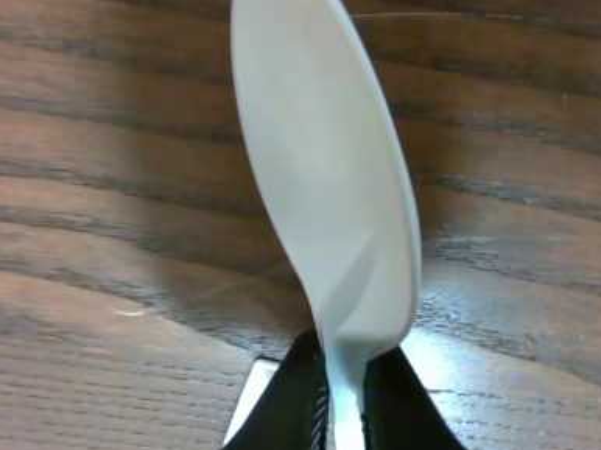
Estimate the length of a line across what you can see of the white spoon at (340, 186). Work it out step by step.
Actual size ~ 2.4 cm
Edges: (267, 208), (405, 167)
Apparent size = sqrt((405 - 267)**2 + (208 - 167)**2) = 144 px
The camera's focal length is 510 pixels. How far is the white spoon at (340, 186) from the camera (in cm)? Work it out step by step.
Distance from the camera = focal length * actual size / apparent size = 510 * 2.4 / 144 = 8.5 cm
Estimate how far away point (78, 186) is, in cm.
9.0
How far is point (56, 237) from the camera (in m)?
0.09
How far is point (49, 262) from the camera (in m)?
0.10
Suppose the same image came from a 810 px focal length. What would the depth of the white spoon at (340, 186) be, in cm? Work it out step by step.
Distance from the camera = focal length * actual size / apparent size = 810 * 2.4 / 144 = 13.5 cm
